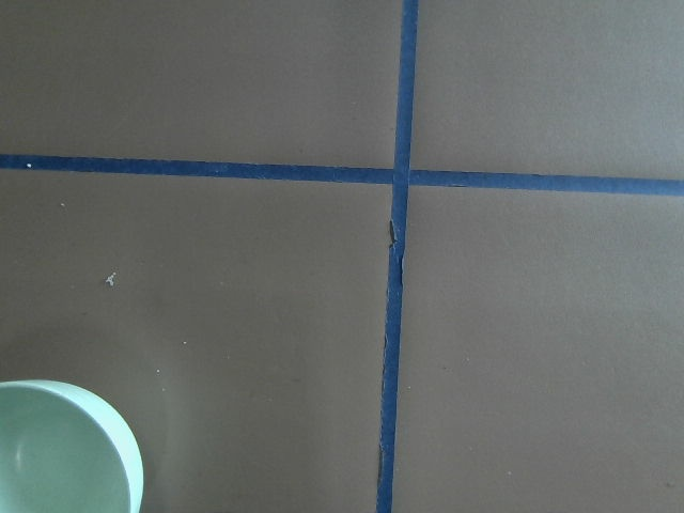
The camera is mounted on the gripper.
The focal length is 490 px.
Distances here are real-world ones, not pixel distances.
I want to know how far the point at (366, 413) is from the point at (641, 84).
276mm
I want to know how far the point at (579, 388) is from the point at (90, 451).
324mm
I want to know how far the point at (556, 97) is from the point at (236, 62).
208mm
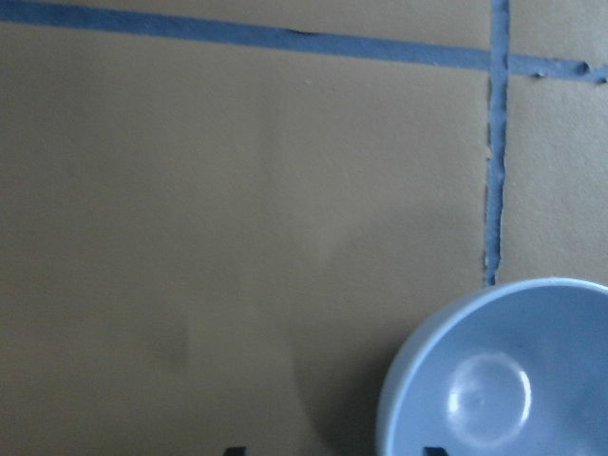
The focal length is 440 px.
I want to know how far the point at (244, 440) is from the point at (297, 360).
43mm
I want to know how far the point at (508, 249) is from the point at (462, 360).
61mm
I want to know how far the point at (582, 356) is from the point at (534, 257).
51mm
